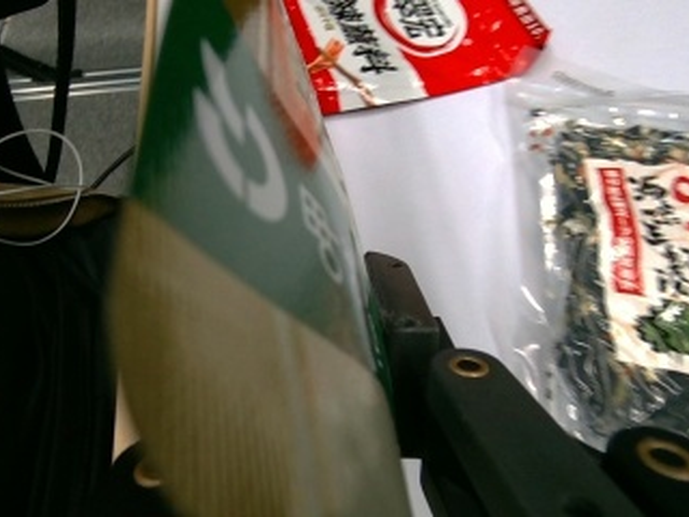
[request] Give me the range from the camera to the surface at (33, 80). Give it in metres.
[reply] It's roughly 1.234 m from the lens.
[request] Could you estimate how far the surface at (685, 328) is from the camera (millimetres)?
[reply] It's about 217 mm away.
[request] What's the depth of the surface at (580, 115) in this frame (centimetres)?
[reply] 28.5 cm, roughly.
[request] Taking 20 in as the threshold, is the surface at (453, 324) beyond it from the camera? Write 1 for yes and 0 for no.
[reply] 0
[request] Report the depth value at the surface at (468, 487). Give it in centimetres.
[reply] Close to 6.0 cm.
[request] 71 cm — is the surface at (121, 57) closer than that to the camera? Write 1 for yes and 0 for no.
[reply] 0
